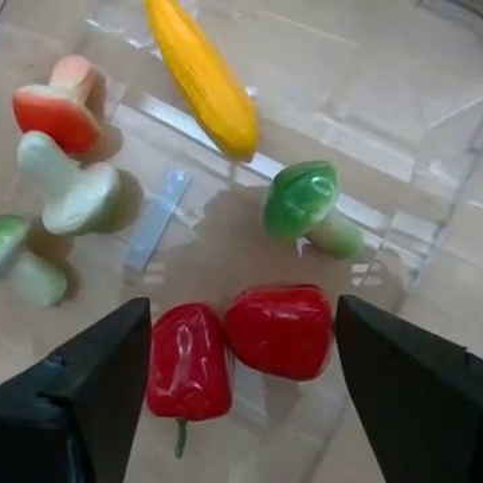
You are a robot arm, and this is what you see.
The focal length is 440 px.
<question>Should someone behind the camera, looking the same way, grab the red-capped mushroom with their left or right hand if they want to reach across their body?</question>
<answer>Right</answer>
<question>If the yellow corn cob and the red-capped mushroom swapped places, would the yellow corn cob end up farther left in the picture?</question>
<answer>Yes</answer>
